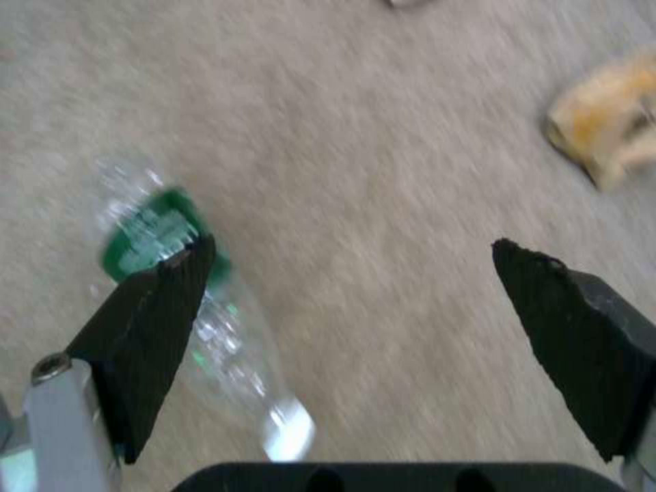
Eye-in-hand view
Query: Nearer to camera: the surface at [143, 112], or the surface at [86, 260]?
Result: the surface at [86, 260]
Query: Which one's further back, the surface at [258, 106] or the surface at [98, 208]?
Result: the surface at [258, 106]
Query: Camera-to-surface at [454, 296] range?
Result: about 28.8 cm
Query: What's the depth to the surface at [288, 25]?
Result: about 31.2 cm
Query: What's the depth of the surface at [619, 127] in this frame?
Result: about 35.6 cm
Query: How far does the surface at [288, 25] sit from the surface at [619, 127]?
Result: about 35.8 cm
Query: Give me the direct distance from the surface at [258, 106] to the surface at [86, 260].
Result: about 15.3 cm
